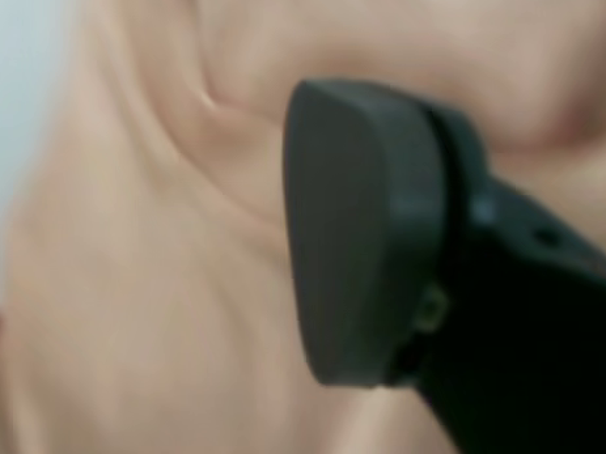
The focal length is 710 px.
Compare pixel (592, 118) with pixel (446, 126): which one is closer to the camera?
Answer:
pixel (446, 126)
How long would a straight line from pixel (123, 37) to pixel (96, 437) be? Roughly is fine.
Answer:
about 5 in
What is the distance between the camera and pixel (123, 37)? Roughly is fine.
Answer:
about 9 in
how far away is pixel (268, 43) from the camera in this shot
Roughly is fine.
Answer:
about 8 in
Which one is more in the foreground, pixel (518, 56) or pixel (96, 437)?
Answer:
pixel (518, 56)
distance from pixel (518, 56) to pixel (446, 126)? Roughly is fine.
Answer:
about 5 in
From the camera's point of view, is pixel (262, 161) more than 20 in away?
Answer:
no
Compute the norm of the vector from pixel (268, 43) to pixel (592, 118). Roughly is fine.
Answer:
about 3 in
